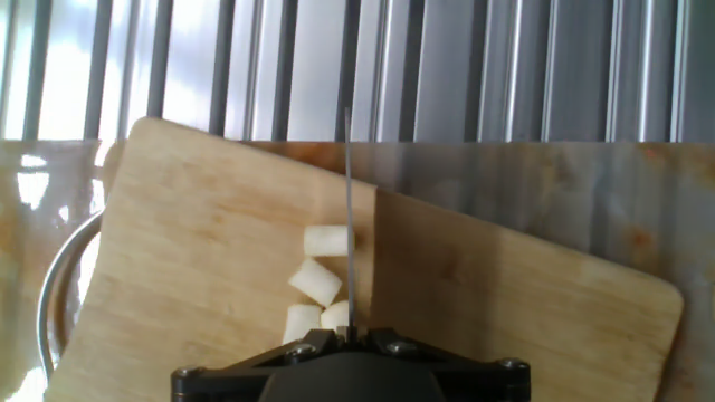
where is the scallions relative to the camera? answer as x, y, z in metres, using x right, y down, z forward.
Answer: (-0.023, 0.046, 0.281)
